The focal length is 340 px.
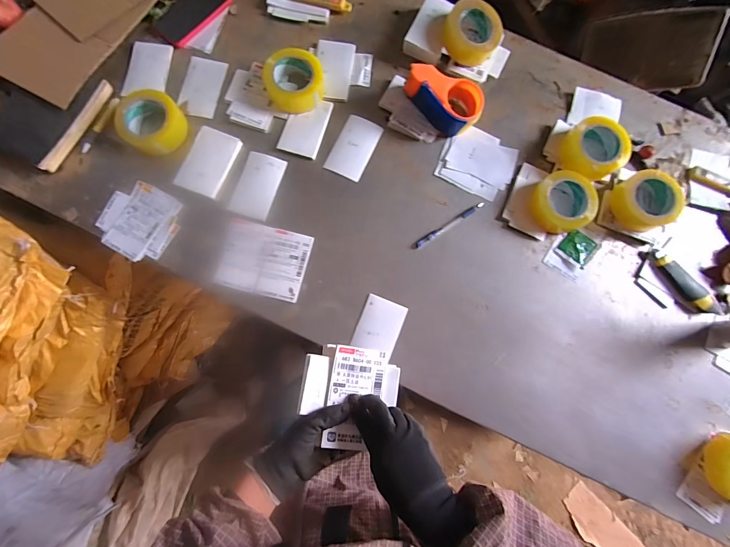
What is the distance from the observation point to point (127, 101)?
62.5 cm

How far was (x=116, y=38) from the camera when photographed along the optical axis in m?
0.665

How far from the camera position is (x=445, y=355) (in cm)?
62.0

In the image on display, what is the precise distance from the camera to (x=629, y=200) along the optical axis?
0.627m

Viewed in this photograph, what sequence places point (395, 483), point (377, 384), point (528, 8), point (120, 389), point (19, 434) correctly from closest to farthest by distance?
point (395, 483) < point (377, 384) < point (19, 434) < point (120, 389) < point (528, 8)

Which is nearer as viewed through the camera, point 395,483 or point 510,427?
point 395,483

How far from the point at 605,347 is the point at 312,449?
547mm

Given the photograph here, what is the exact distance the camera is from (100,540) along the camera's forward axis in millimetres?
1032

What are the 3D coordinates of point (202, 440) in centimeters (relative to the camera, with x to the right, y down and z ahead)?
(-58.2, 59.9, 120.3)

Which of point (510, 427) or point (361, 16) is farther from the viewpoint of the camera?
point (361, 16)

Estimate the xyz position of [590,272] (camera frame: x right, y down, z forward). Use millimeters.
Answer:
(431, -3, 640)

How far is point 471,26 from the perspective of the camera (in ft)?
2.231

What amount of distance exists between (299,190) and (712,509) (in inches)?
36.16

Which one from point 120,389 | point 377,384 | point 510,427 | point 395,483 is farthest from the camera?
point 120,389

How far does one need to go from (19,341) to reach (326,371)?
0.601 m

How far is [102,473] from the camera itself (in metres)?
0.922

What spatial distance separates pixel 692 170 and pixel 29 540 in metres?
1.648

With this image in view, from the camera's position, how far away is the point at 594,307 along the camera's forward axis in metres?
0.627

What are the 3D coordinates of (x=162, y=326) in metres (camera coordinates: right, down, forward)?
(-0.564, 0.148, 0.933)

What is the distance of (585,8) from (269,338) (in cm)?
169.8

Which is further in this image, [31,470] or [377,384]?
[31,470]

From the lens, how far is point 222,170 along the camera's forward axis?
0.641 m

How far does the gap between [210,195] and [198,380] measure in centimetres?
85.9
